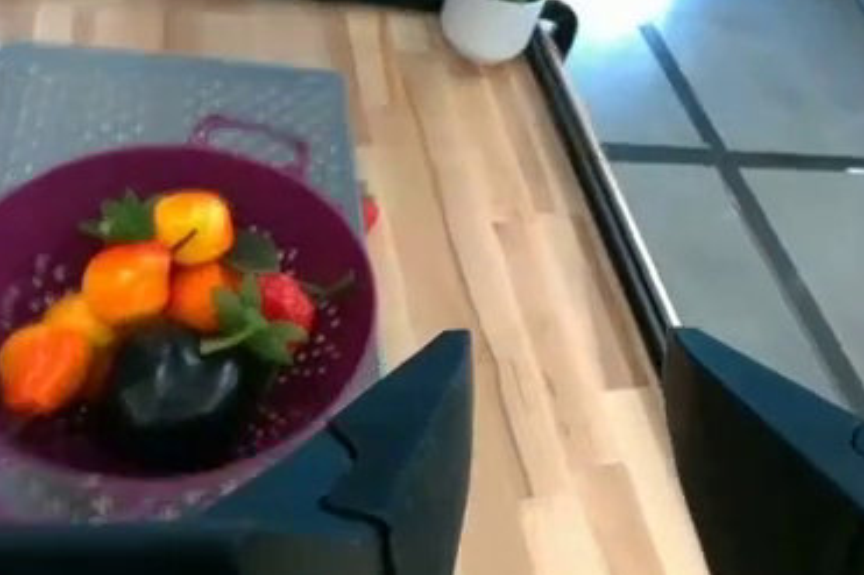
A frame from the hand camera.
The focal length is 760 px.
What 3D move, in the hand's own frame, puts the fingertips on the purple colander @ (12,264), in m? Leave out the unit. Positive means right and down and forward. -0.203, 0.055, 0.171
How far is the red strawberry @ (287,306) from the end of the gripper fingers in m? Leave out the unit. 0.201
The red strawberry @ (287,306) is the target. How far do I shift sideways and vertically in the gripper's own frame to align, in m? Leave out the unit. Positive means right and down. -0.096, 0.068
